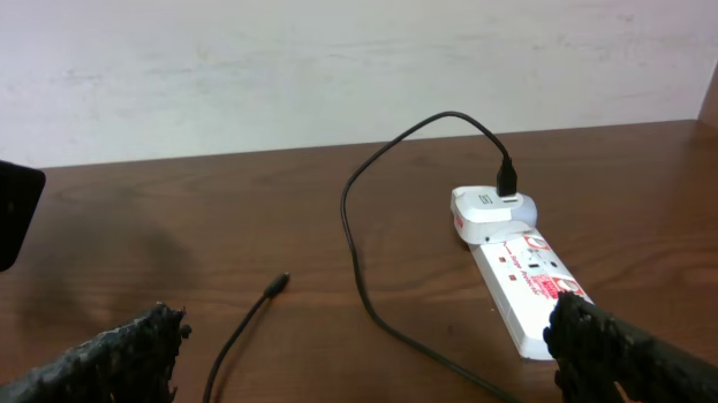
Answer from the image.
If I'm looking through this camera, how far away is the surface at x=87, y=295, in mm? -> 353 millimetres
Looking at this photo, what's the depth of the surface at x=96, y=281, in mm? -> 370 millimetres
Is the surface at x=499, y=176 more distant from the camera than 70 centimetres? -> no
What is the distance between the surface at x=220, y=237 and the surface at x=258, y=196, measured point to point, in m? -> 0.092 metres
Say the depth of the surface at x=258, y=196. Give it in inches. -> 19.5 inches
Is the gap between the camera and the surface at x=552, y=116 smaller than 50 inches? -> yes
